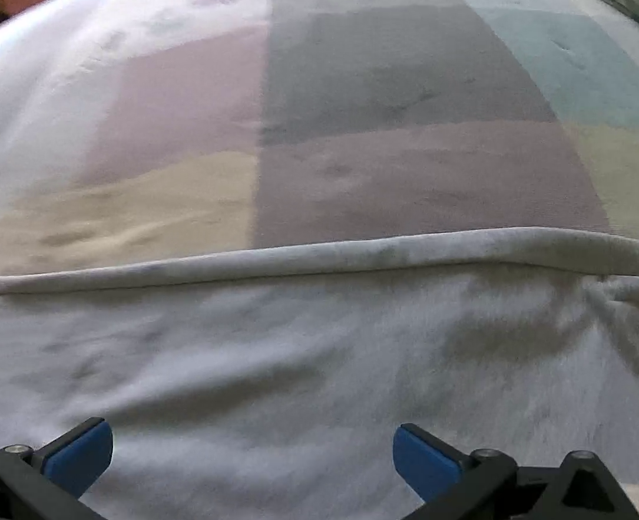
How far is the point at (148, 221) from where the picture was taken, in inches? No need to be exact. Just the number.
11
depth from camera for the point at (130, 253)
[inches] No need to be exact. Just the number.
10
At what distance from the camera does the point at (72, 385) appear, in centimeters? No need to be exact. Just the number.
21
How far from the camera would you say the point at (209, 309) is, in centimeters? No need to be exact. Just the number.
23
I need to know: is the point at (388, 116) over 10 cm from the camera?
Yes.
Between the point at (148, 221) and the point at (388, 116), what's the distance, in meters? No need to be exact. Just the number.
0.18
